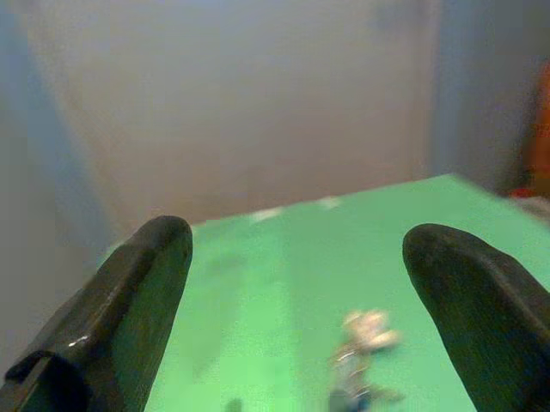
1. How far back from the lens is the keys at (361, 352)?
The keys at (361, 352) sits about 12.6 inches away.
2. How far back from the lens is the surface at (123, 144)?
The surface at (123, 144) sits about 35.9 inches away.
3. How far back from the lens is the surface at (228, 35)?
The surface at (228, 35) sits about 33.1 inches away.
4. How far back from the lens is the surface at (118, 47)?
The surface at (118, 47) sits about 32.6 inches away.
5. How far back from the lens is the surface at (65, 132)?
The surface at (65, 132) sits about 34.8 inches away.
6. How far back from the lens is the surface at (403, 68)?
The surface at (403, 68) sits about 36.5 inches away.
